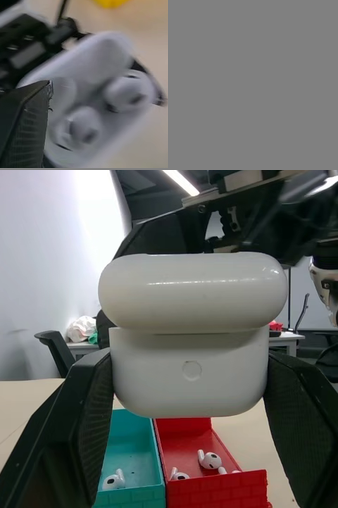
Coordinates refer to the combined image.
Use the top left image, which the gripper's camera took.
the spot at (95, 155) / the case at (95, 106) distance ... 0.9 inches.
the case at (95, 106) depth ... 5.4 inches.
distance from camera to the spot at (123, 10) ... 14.2 inches.
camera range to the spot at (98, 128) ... 5.4 inches.
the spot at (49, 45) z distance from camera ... 7.0 inches.
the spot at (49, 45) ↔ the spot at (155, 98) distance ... 2.9 inches.
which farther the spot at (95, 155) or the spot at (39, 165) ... The spot at (95, 155).
